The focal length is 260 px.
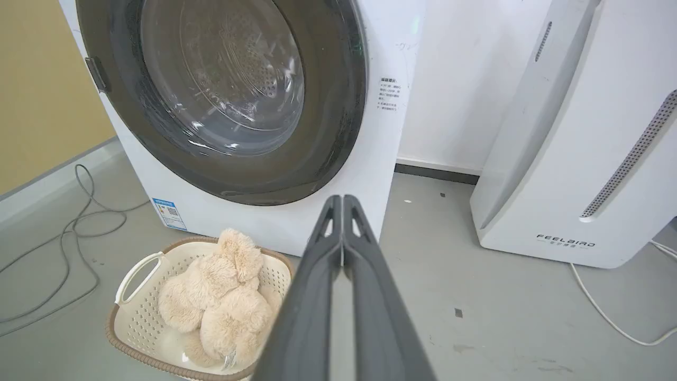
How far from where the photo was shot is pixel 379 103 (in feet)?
1.268

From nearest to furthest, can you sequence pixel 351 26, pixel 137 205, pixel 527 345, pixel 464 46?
pixel 351 26 < pixel 527 345 < pixel 464 46 < pixel 137 205

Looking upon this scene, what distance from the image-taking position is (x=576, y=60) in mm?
438

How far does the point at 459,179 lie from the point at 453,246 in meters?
0.332

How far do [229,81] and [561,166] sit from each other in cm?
68.6

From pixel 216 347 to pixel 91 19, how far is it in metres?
0.577

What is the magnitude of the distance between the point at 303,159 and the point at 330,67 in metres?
0.156

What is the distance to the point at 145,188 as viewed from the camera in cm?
65.0

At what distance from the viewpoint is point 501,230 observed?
0.682 m

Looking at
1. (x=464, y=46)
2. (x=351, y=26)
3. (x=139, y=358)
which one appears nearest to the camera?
(x=351, y=26)

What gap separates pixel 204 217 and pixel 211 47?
0.405m

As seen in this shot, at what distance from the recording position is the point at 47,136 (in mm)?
850

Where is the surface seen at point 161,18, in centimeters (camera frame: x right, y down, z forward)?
(-28.5, -27.5, 41.0)

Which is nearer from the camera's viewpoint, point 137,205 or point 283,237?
point 283,237

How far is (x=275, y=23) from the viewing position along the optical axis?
1.240 feet

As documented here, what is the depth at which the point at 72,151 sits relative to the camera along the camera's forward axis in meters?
0.934

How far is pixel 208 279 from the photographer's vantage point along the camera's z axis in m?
0.476

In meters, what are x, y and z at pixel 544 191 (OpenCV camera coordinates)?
(0.471, 0.012, 0.573)

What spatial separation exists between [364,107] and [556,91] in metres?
0.419

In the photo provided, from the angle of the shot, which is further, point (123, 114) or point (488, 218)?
point (488, 218)

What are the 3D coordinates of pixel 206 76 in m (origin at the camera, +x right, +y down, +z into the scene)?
(-0.243, -0.204, 0.476)

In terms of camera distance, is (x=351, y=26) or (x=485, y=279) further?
(x=485, y=279)

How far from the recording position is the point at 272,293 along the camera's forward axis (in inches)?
21.59
